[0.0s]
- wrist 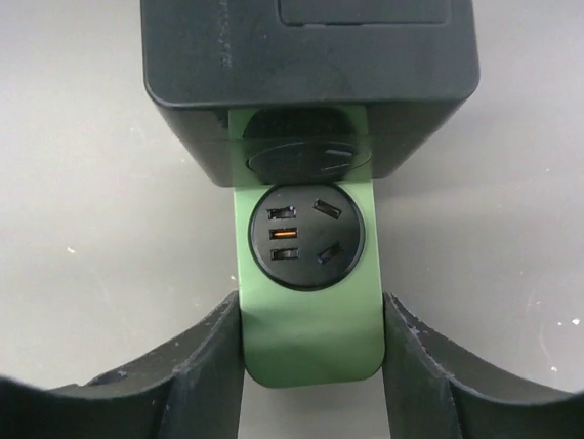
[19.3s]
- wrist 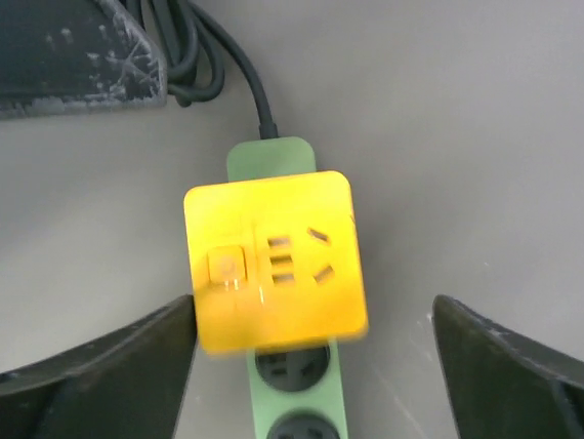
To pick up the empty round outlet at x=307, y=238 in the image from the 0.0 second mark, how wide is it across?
1.4 in

